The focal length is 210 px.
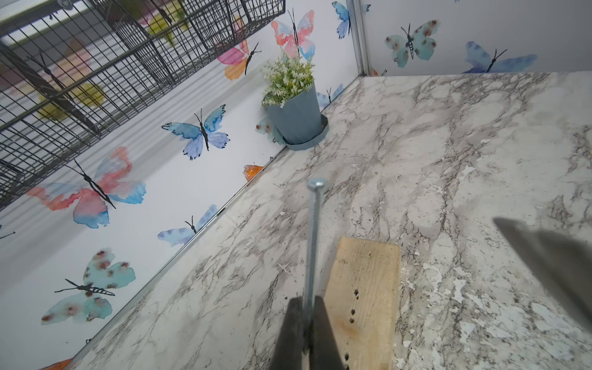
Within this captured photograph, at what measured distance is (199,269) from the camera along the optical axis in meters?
0.414

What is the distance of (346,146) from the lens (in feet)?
1.598

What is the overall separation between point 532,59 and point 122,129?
85.4 centimetres

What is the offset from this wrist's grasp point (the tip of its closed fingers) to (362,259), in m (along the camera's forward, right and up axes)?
(0.177, 0.083, -0.037)

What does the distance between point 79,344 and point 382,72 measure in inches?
39.29

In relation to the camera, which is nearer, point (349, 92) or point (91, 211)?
point (91, 211)

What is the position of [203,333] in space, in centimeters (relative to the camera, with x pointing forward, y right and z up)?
(32.9, -15.2, -21.5)

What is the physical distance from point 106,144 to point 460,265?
1.946ft

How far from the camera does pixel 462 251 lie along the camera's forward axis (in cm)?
27.2

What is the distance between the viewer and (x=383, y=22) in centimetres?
59.3

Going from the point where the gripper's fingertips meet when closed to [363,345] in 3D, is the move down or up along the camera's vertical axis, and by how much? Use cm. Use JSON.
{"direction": "down", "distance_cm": 10.3}

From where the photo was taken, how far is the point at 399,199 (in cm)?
35.2

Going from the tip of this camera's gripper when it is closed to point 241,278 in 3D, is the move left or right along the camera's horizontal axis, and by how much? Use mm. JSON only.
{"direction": "left", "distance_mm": 102}

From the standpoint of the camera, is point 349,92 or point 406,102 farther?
point 349,92

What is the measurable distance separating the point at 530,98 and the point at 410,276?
1.329 feet

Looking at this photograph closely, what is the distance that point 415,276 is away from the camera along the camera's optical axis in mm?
274

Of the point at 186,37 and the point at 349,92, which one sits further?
the point at 349,92

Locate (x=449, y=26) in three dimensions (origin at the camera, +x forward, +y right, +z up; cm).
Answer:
(51.0, 36.8, 37.3)

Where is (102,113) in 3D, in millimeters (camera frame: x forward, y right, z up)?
(354, -335, 120)

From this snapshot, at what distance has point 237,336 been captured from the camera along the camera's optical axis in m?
0.307

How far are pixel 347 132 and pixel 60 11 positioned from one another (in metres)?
0.518

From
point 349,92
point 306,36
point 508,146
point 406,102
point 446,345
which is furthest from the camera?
point 349,92

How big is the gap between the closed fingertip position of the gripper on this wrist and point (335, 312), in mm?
177

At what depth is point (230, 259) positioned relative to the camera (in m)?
0.403

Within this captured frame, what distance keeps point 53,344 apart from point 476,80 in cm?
102.7

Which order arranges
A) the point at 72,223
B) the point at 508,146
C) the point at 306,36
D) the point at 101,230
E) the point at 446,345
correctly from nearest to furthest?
the point at 446,345
the point at 508,146
the point at 72,223
the point at 101,230
the point at 306,36

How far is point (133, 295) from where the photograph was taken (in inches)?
18.63
